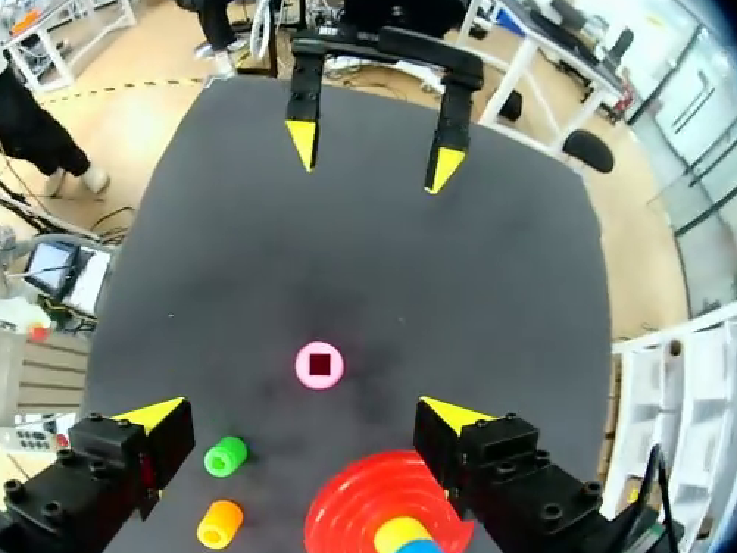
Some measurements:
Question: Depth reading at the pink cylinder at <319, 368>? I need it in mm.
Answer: 225 mm

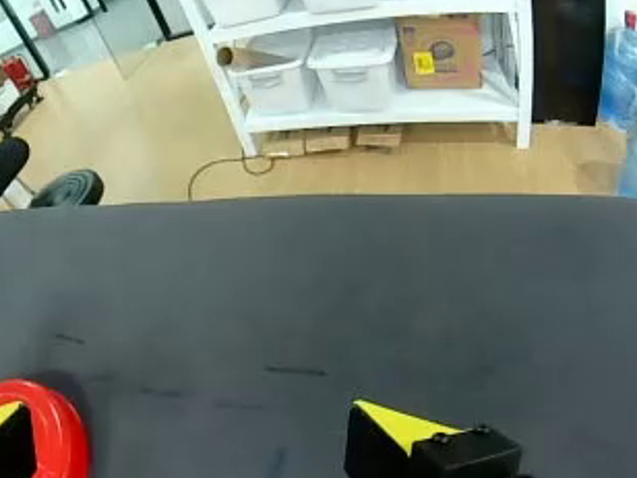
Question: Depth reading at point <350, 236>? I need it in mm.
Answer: 378 mm

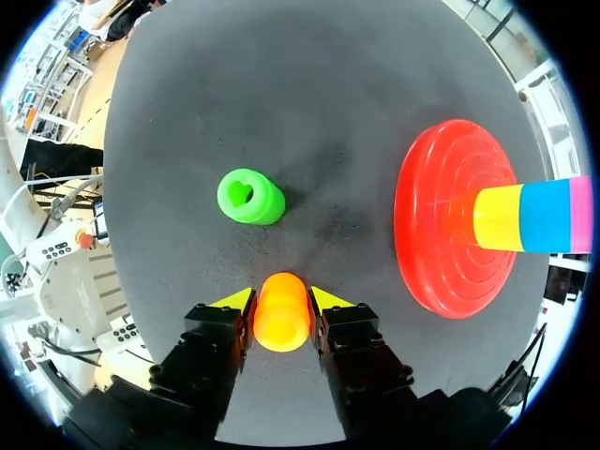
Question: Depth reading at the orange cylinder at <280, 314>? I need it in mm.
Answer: 81 mm

